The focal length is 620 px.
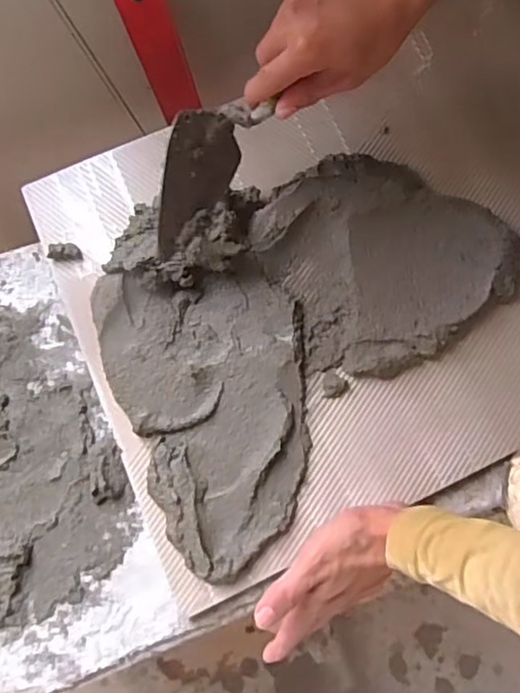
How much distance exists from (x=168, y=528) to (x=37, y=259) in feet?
0.863

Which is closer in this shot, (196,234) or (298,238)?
(196,234)

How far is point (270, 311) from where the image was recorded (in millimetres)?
543

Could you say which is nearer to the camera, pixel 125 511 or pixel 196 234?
pixel 196 234

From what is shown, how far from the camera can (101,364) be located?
548mm

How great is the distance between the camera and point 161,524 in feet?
1.786

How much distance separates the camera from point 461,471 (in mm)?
541

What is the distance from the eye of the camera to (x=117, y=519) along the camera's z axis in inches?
22.20

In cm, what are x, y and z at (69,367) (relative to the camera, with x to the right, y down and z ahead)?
(-16.8, 1.0, 57.2)

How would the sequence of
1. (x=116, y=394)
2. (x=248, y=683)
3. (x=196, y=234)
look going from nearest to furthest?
1. (x=196, y=234)
2. (x=116, y=394)
3. (x=248, y=683)

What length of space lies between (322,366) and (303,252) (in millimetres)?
102

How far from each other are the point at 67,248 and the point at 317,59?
0.286 metres

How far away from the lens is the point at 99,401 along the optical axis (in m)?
0.567

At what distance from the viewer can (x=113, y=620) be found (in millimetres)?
560

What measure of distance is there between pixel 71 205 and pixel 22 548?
0.957 ft

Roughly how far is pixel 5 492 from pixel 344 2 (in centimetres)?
48.0

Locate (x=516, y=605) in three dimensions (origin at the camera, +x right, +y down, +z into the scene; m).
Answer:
(0.165, 0.157, 0.430)

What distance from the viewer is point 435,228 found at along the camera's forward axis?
1.755ft

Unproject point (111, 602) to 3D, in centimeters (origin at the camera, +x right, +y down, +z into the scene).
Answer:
(-12.0, 19.8, 56.2)

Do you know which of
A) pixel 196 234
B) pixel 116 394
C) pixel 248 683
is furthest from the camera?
pixel 248 683

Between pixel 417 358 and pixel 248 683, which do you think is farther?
pixel 248 683

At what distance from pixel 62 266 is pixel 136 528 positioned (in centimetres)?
23.2

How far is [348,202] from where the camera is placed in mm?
539
